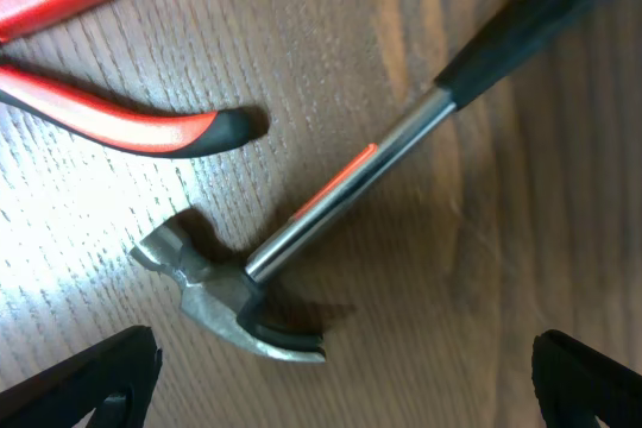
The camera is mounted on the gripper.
1. How far to the side of the end effector does the hammer located at (222, 287) lie, in cm?
left by 3.7
2. Along the approach axis, how far is the hammer located at (222, 287) ahead of the jaws, in cm?
2.5
